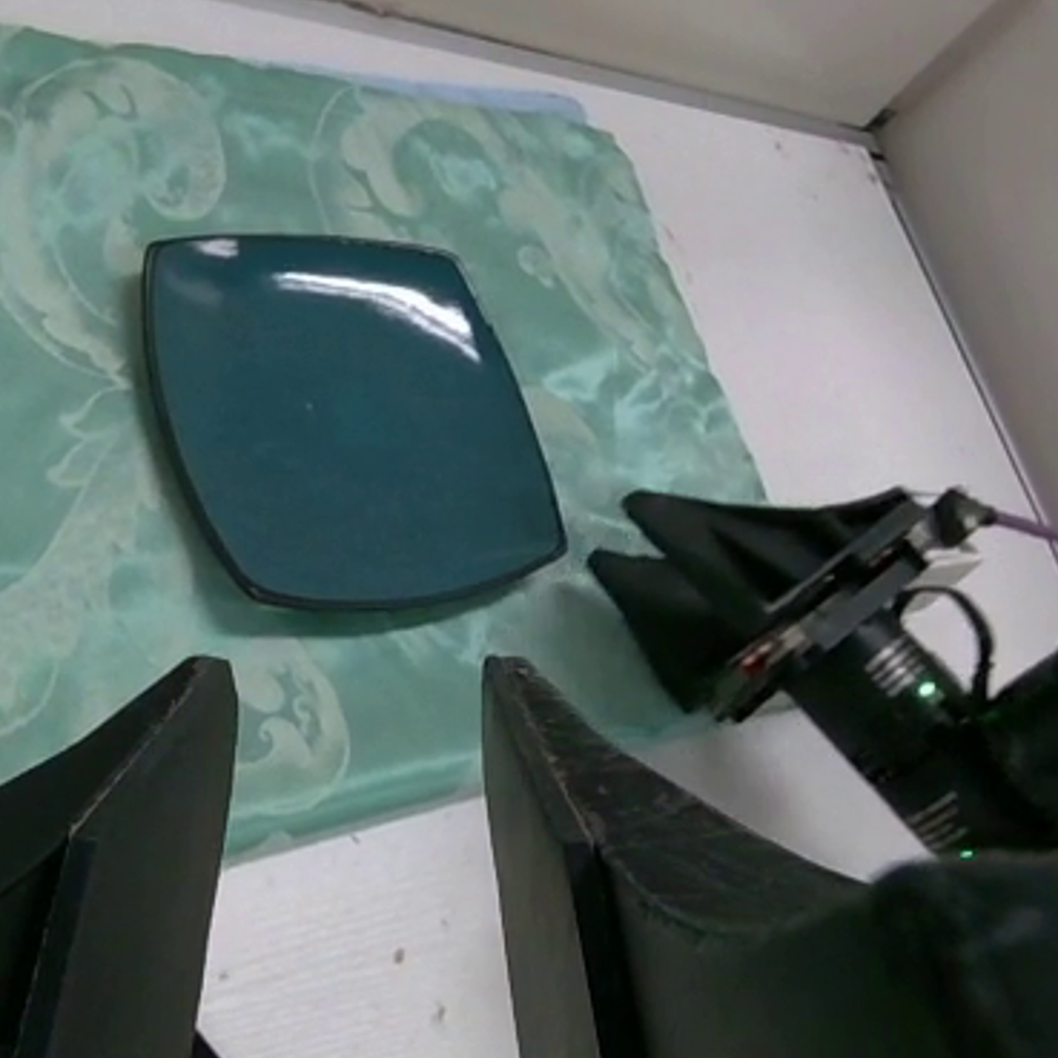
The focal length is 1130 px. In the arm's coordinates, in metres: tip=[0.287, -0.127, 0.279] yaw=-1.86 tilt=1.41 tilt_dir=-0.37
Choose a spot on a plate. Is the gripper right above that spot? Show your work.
Plate: pixel (345, 425)
Where the gripper would land: (3, 965)
Offset right in the image ≈ 0.105 m
Offset up in the image ≈ 0.229 m
Image right, in the arm's axes = (cos(yaw), sin(yaw)) = (cos(-1.86), sin(-1.86)) = (-0.285, -0.958)
Image up, in the arm's axes = (-sin(yaw), cos(yaw)) = (0.958, -0.285)
Move = offset right · image right + offset up · image up = 0.105 · (-0.285, -0.958) + 0.229 · (0.958, -0.285) = (0.189, -0.166) m
New position = tip + move = (0.287, -0.127) + (0.189, -0.166) = (0.476, -0.293) m
Distance to move = √(0.189² + (-0.166)²) = 0.252 m
Lined up (within 0.02 m)? 0.252 ≥ 0.02, so no
